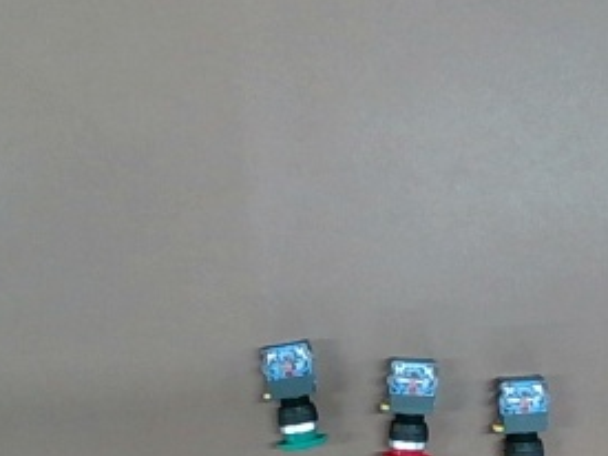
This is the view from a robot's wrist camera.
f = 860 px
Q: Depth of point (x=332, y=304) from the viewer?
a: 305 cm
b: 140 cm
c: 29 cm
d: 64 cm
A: d: 64 cm
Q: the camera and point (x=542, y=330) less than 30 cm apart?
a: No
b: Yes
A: a: No
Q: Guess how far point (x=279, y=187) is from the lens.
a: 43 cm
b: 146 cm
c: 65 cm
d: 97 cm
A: c: 65 cm
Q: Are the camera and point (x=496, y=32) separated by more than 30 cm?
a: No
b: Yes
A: b: Yes
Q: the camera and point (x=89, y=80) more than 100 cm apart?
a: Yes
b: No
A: b: No
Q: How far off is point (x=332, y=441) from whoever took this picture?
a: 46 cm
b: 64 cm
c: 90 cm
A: b: 64 cm
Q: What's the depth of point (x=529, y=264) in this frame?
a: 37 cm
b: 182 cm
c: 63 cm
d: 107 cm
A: c: 63 cm
